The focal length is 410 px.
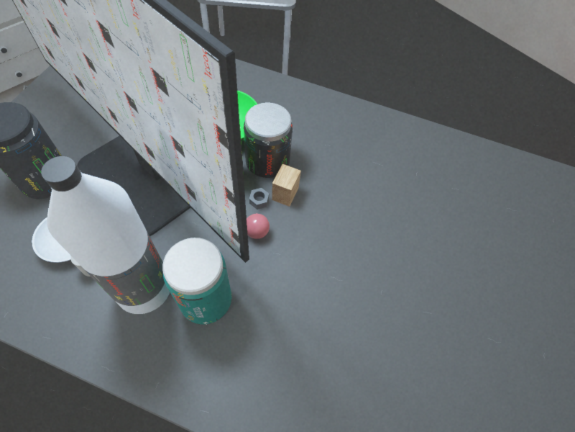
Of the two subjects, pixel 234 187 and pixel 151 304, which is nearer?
pixel 234 187

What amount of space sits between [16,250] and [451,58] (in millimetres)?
2397

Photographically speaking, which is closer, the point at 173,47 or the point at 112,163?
the point at 173,47

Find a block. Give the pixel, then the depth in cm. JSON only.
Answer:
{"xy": [285, 185], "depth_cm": 69.6}

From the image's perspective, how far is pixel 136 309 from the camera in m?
0.605

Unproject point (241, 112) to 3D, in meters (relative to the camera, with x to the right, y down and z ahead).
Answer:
(-0.094, -0.212, 0.833)

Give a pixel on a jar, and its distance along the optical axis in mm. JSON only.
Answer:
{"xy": [198, 280], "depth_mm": 508}

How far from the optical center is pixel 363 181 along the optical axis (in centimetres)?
77.4

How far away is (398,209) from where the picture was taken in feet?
2.448

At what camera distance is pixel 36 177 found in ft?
2.186

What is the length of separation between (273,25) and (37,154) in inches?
82.29

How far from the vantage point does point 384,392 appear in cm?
58.7

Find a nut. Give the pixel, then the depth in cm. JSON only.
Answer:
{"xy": [259, 194], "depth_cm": 73.8}

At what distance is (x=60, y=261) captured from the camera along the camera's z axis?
637 mm

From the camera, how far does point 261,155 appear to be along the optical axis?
2.317 feet

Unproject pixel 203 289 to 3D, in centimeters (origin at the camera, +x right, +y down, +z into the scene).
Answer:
(-10.4, 9.1, 50.6)

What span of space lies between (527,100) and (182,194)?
224.9 centimetres

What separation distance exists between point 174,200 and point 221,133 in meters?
0.383

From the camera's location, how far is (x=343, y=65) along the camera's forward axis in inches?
89.73

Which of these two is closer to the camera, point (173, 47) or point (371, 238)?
point (173, 47)

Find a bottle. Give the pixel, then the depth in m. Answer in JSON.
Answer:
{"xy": [104, 236], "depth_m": 0.427}
